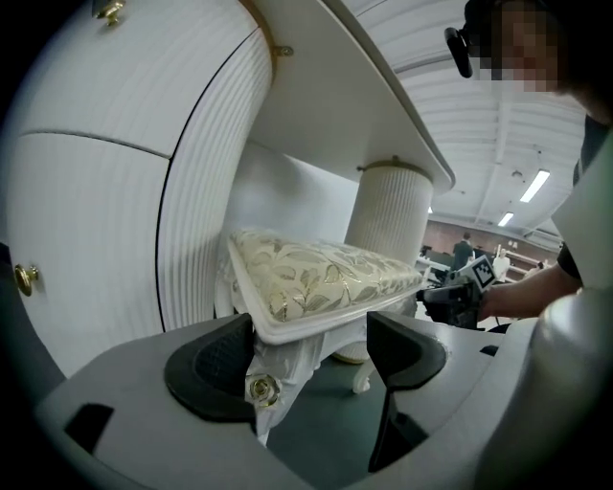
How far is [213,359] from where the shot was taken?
0.045 m

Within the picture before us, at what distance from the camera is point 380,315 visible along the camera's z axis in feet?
0.238

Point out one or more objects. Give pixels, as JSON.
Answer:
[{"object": "carved white leg", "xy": [283, 374]}]

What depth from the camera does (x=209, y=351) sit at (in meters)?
0.044

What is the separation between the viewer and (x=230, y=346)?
2.23 inches

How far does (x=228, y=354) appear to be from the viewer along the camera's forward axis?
0.055m
